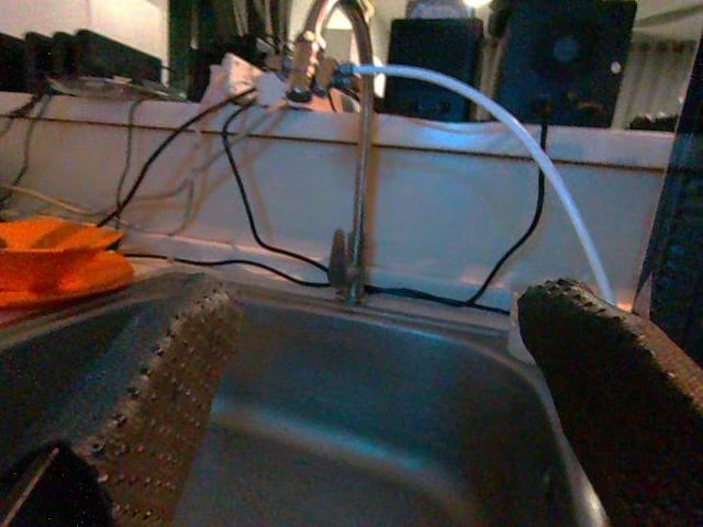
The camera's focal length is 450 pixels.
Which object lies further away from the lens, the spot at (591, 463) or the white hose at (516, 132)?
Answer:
The white hose at (516, 132).
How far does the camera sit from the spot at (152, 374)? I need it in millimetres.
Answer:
62 mm.
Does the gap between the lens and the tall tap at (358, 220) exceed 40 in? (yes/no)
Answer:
No.
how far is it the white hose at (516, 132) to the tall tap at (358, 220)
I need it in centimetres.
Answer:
27.5 cm.
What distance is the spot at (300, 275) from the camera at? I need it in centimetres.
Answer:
61.7 cm.
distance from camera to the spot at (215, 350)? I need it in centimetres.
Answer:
8.5 cm.
